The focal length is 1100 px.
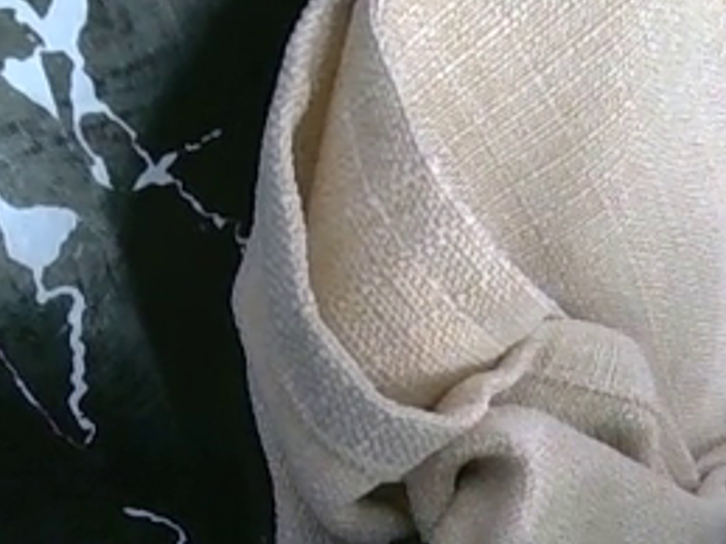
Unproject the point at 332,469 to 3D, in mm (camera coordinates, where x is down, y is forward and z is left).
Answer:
(24, 134, 4)

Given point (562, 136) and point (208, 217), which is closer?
point (208, 217)

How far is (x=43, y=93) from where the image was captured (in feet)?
0.393

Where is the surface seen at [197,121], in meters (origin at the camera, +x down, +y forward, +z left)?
(-0.016, 0.130, 0.018)

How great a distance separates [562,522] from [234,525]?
44mm

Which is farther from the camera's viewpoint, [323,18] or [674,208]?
[674,208]

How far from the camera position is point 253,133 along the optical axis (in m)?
0.134

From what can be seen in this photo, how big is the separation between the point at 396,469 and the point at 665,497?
5.2cm

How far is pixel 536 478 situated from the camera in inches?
5.42

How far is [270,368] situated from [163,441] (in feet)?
0.052

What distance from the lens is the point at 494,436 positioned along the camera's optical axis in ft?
0.446

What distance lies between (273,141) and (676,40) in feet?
0.243

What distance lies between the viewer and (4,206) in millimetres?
119

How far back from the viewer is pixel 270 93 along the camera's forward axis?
134mm

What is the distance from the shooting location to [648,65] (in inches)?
6.64

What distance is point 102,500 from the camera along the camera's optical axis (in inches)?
5.19

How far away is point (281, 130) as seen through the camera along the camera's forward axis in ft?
0.433

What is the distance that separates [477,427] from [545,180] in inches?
1.69

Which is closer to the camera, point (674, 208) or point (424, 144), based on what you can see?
point (424, 144)

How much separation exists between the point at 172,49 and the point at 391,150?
0.028 metres

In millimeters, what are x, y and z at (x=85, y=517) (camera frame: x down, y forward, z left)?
(29, 131, 33)
